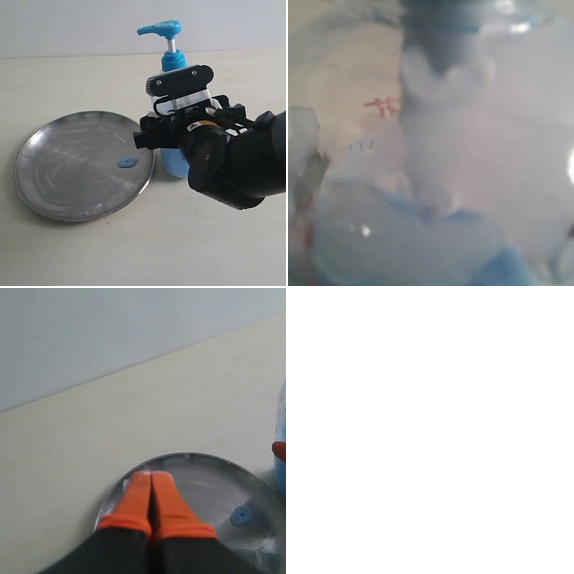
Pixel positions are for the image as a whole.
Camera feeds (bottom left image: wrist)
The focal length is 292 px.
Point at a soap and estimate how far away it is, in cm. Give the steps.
Location: (241, 514)
Edge pixels: (231, 522), (250, 510)
Apparent size = sqrt((250 - 231)**2 + (522 - 510)**2) = 22 px
True size ~ 3.0 cm
Depth = focal length * true size / apparent size = 292 * 3.0 / 22 = 39.8 cm
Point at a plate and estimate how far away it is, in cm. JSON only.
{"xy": [211, 481], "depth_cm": 43.6}
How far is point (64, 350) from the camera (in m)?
0.541
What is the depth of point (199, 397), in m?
0.570
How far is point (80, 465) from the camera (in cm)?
46.7
